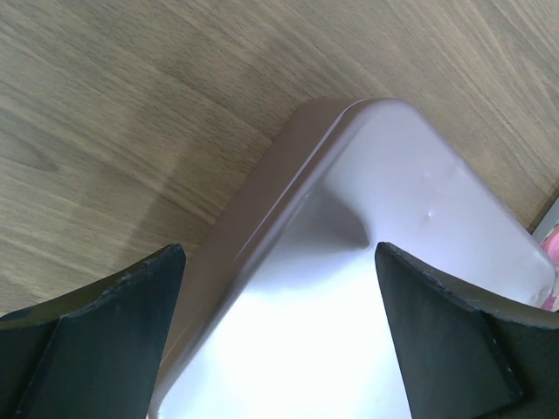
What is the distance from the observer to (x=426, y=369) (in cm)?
10.0

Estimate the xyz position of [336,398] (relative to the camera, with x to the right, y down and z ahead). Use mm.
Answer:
(28, 96, 175)

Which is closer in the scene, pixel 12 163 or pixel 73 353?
pixel 73 353

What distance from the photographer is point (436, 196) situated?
16.1 centimetres

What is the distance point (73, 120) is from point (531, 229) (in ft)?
1.15

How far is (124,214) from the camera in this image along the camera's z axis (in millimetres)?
179

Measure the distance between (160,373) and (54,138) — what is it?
0.385 ft

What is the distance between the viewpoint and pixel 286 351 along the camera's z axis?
0.504 ft

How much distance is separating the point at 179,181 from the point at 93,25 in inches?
3.14

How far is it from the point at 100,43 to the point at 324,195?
0.12 meters

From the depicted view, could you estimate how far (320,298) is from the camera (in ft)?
0.50

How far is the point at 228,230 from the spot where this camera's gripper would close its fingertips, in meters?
0.03

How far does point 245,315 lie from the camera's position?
141mm

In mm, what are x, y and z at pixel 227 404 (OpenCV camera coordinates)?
(-25, 86, 151)

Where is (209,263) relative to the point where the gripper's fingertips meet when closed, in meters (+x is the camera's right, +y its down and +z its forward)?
(-0.034, 0.007, 0.016)

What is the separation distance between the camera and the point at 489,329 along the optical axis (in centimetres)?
6.9

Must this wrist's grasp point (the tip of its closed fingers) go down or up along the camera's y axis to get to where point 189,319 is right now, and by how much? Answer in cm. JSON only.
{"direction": "down", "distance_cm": 2.7}

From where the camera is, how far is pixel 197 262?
0.18 metres

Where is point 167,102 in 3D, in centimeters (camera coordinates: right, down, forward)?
(-5.8, -5.5, 17.1)

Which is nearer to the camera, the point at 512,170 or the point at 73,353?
the point at 73,353

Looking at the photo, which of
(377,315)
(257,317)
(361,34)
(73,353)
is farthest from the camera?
(361,34)

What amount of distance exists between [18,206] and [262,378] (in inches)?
5.55

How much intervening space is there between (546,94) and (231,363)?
29.5cm

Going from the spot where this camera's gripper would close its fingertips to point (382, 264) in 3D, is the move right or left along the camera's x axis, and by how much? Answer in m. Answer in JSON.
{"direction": "right", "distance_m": 0.044}

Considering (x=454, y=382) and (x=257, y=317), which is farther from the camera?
(x=257, y=317)

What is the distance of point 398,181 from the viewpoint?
0.15 m

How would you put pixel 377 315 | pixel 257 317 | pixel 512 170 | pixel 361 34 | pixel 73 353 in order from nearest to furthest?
1. pixel 73 353
2. pixel 257 317
3. pixel 377 315
4. pixel 361 34
5. pixel 512 170
